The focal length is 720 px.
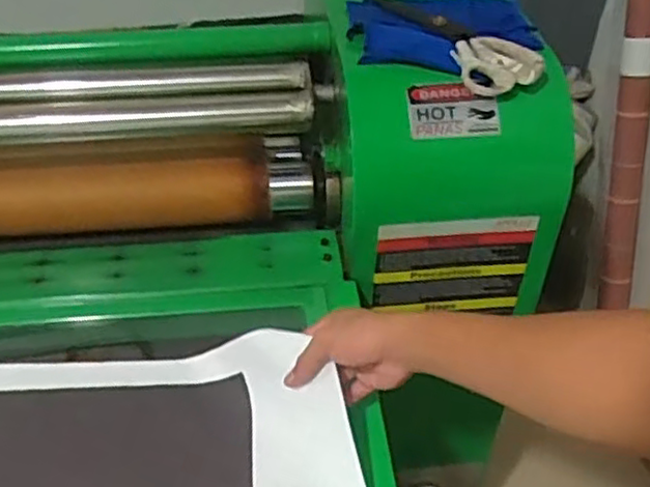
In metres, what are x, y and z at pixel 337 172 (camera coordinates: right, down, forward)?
(0.016, -0.095, 0.960)

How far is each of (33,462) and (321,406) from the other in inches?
12.09

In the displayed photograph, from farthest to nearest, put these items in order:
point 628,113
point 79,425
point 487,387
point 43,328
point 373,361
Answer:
point 628,113, point 43,328, point 79,425, point 373,361, point 487,387

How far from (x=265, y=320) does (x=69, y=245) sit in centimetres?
28.3

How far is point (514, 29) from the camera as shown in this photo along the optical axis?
891 mm

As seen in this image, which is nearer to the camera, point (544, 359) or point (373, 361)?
point (544, 359)

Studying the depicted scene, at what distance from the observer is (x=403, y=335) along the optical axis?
0.64 metres

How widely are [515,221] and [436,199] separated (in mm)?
105

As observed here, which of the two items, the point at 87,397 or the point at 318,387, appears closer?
the point at 318,387

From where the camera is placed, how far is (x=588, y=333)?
0.52 meters

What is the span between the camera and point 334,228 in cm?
99.3

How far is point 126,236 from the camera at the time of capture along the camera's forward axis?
0.96 m

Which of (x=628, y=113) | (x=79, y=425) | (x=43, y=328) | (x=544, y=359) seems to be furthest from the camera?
(x=628, y=113)

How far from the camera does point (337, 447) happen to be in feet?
2.28

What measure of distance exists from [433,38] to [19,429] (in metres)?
0.66

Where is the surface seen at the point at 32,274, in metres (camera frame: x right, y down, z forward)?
(-0.377, 0.039, 0.920)

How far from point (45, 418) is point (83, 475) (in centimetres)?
8.9

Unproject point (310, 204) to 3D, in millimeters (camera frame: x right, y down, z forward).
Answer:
(-20, -53, 990)

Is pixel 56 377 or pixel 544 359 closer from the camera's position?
pixel 544 359

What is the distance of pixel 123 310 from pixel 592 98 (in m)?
1.35

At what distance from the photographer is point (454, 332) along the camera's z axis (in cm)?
61.1

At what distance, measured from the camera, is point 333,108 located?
964 millimetres

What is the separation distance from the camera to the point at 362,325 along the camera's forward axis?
66.9cm
